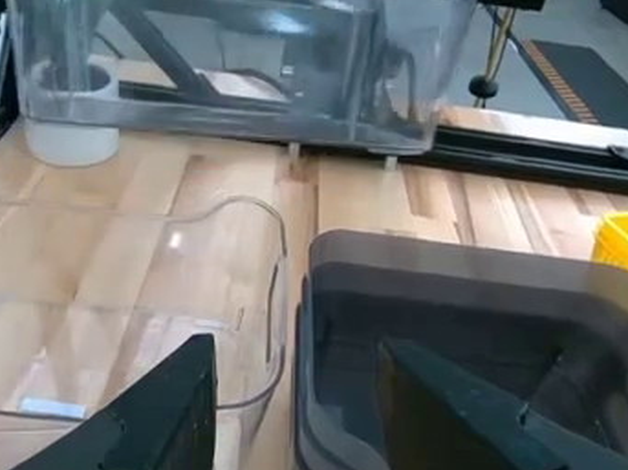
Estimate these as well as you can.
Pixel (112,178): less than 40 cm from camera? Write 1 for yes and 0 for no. 0
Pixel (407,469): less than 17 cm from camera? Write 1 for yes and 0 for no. 1
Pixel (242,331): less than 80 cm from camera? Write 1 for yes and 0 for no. 1
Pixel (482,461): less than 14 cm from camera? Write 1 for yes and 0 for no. 1
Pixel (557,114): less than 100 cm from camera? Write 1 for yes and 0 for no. 0
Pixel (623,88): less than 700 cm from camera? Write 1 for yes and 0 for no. 1
